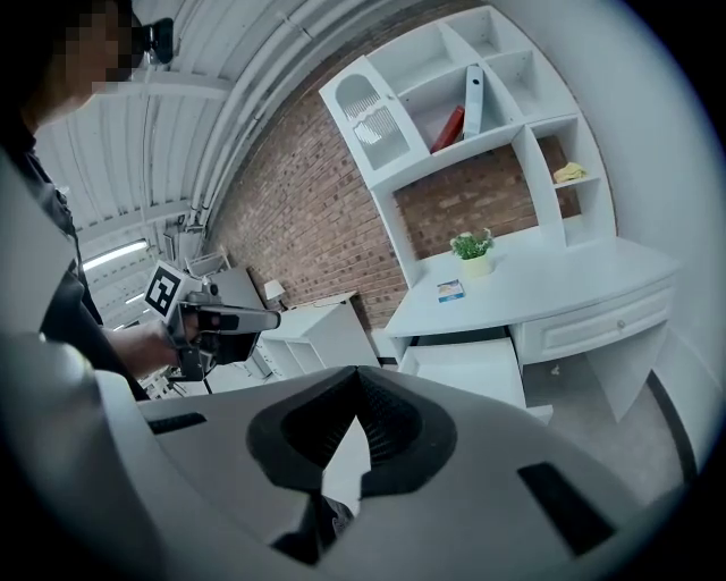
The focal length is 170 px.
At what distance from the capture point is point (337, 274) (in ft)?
4.69

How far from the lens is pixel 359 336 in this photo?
1293 mm

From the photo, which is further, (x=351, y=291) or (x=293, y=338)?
(x=351, y=291)

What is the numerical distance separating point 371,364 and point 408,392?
1414mm

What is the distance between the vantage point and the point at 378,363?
1420mm

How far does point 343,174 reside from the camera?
106.4 cm

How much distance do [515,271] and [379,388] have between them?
2.330 ft

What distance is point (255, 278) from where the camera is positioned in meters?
2.18

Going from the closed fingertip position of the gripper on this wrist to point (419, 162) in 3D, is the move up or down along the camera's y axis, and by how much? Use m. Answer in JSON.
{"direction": "up", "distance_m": 0.544}

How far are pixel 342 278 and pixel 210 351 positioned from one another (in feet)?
4.07

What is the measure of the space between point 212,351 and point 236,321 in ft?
0.25

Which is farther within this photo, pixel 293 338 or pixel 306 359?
pixel 306 359

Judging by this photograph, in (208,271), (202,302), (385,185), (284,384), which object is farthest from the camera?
(208,271)

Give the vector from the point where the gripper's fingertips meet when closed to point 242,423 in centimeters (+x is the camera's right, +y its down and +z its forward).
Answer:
(-3.2, -0.6, -6.6)

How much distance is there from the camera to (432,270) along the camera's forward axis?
940 millimetres

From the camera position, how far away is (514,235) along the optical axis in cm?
67.2

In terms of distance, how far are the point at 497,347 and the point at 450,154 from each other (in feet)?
2.48

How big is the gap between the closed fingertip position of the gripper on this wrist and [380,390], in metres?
0.03

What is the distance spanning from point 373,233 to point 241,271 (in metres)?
1.97

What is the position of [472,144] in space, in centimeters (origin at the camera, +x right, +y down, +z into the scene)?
(45.7, -56.1, 49.2)

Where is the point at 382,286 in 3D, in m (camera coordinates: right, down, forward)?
(0.182, 0.015, 1.257)

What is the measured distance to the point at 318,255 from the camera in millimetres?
1457

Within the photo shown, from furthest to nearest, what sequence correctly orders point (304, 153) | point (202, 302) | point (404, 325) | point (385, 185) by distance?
point (304, 153), point (385, 185), point (404, 325), point (202, 302)

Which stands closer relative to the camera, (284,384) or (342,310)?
(284,384)

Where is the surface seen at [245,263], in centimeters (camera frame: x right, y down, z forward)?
(-162.6, -29.9, 219.5)

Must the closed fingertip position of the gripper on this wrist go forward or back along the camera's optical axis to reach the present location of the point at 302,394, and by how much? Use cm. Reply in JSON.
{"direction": "back", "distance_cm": 3.8}

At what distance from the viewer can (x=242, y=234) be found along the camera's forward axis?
198.3 centimetres
